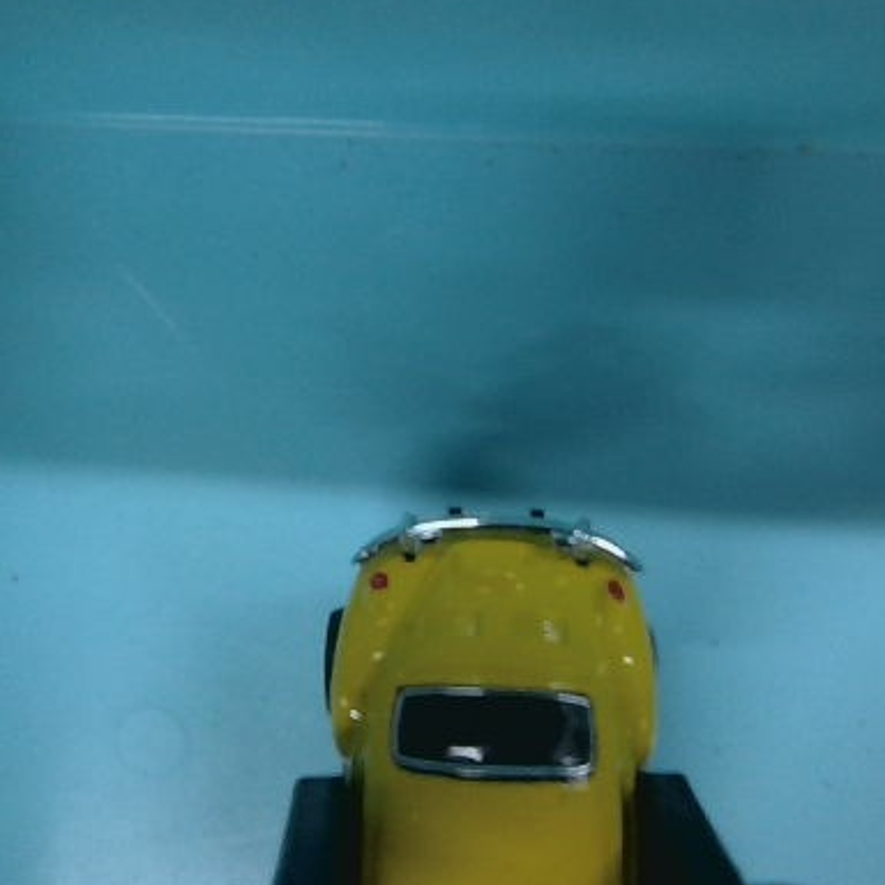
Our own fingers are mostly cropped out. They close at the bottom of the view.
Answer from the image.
Prompt: Measure how far the car sits above or below the gripper's centerline in the wrist view.
Response: 2 centimetres up.

Prompt: Find the depth of the car.
Response: About 14 centimetres.

